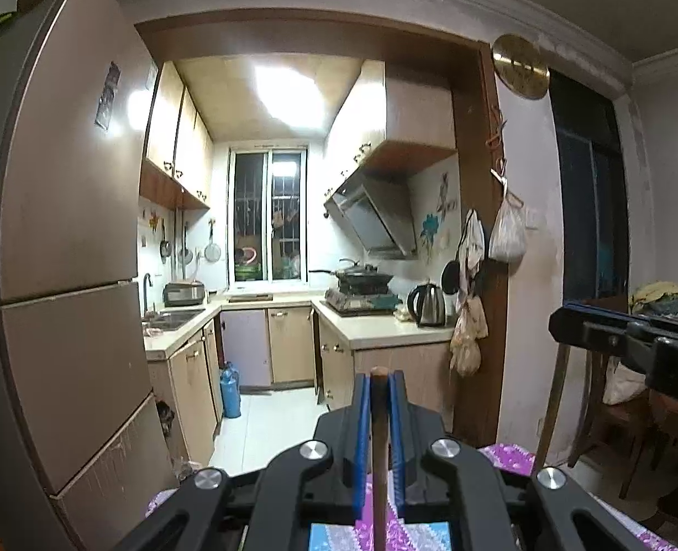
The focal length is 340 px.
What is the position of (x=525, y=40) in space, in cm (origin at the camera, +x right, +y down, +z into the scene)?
(85.0, -118.2, 116.9)

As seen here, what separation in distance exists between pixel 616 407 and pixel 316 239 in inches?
111.86

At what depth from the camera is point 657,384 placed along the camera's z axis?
2.86 inches

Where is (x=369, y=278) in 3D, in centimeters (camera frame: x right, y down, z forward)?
(18.6, 2.0, 204.3)

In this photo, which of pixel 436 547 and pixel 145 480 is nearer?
pixel 436 547

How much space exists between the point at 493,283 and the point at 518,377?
0.430m

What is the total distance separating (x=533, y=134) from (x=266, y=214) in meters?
2.576

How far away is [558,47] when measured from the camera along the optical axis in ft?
4.163

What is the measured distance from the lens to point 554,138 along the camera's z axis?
1.275 meters

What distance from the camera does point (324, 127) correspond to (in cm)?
291.0

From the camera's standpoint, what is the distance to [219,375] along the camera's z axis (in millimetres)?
2311

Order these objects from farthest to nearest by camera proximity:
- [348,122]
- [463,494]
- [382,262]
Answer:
[382,262], [348,122], [463,494]

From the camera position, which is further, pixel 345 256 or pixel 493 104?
pixel 345 256

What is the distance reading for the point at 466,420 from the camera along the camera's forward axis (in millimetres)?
1444

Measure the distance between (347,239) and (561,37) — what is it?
2506mm

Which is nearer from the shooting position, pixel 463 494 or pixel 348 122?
pixel 463 494

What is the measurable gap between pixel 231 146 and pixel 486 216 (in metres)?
2.689

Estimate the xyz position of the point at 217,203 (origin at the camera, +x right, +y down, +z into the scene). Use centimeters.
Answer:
(-116.7, -70.0, 306.9)

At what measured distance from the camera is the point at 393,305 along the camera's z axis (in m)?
1.996

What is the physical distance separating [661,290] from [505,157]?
1.255 m

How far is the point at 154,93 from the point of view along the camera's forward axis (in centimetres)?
136.1

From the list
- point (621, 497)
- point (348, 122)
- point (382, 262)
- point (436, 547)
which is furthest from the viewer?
point (382, 262)

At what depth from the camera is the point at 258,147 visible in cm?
317.2
